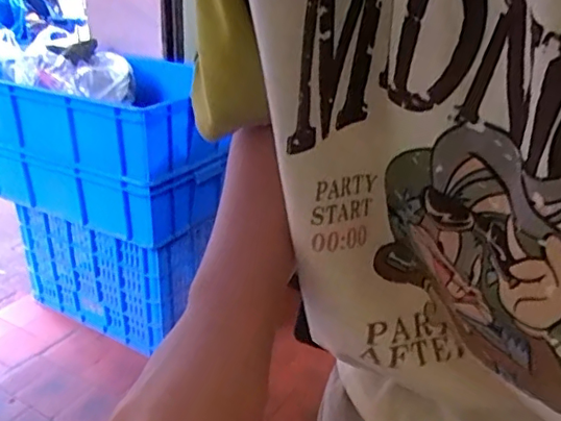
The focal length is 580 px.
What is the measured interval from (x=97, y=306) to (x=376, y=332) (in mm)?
1544

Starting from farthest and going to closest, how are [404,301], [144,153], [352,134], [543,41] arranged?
1. [144,153]
2. [404,301]
3. [352,134]
4. [543,41]

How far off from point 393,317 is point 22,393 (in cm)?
144.8

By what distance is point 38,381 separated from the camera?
1529 mm

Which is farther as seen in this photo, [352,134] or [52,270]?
[52,270]

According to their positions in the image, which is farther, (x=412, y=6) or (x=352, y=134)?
(x=352, y=134)

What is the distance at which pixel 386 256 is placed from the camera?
32.3 cm

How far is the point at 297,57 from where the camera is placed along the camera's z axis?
0.870ft

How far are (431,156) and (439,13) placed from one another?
5.3 cm

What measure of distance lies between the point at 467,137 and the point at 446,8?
0.147 feet

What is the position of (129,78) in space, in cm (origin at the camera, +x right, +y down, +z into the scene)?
(-43.9, -36.8, 174.5)

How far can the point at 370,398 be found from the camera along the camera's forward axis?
0.43m

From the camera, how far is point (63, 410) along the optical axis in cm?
145.4

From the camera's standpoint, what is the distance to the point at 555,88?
18.4cm

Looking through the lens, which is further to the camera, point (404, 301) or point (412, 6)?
point (404, 301)

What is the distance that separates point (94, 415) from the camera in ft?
4.75

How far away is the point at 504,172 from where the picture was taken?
225 millimetres

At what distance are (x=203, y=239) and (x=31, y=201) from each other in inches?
20.99

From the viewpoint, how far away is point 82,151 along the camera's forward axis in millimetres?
1501

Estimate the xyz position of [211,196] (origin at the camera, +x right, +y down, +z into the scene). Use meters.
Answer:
(-0.193, -0.032, 1.617)

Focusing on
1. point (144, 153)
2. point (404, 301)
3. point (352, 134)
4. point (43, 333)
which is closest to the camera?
point (352, 134)

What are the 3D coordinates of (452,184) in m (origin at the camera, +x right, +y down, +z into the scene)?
(0.068, -0.008, 0.245)

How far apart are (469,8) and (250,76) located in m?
0.13
